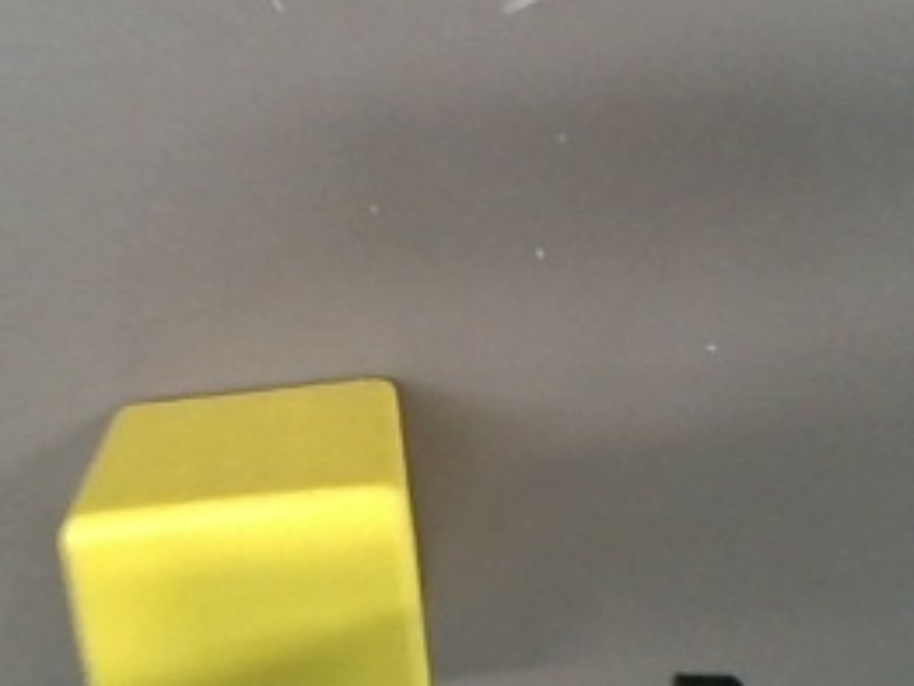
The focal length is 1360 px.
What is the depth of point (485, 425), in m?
0.239
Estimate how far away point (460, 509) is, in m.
0.242
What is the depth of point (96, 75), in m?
0.226
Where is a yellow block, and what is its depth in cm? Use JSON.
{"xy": [257, 593], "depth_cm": 18.7}
